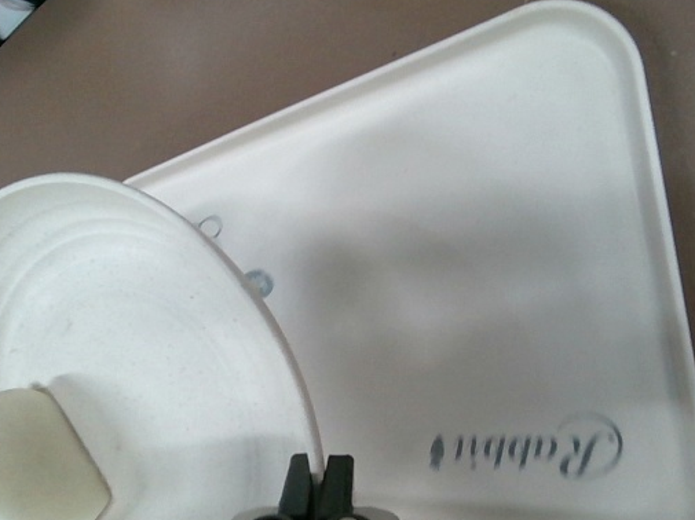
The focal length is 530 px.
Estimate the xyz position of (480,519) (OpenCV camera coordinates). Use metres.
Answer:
(0.062, 0.121, 0.239)

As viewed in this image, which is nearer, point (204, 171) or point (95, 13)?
point (204, 171)

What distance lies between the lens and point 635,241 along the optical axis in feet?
0.623

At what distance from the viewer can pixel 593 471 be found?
8.20 inches

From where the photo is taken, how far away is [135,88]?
32.8cm

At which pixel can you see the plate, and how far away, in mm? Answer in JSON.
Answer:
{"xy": [176, 372], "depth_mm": 198}

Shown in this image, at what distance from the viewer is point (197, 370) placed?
0.194 metres

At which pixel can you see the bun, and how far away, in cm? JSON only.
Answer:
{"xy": [22, 480], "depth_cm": 18.7}

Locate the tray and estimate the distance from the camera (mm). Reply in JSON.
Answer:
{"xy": [492, 289], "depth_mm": 221}

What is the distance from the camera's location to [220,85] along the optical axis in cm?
29.1

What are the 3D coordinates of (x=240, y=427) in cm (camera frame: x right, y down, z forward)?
(-3.8, 5.9, 18.6)

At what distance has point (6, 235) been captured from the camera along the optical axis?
0.213 m

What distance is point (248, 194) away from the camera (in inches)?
11.25

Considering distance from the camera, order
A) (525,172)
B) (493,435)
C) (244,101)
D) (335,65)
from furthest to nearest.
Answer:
1. (244,101)
2. (335,65)
3. (493,435)
4. (525,172)

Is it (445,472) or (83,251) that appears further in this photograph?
(445,472)

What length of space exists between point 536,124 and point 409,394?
0.432 feet

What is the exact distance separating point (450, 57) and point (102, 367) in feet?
0.615

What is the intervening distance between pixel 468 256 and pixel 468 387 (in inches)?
2.31

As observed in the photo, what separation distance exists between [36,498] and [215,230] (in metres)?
0.159

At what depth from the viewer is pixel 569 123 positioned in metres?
0.196
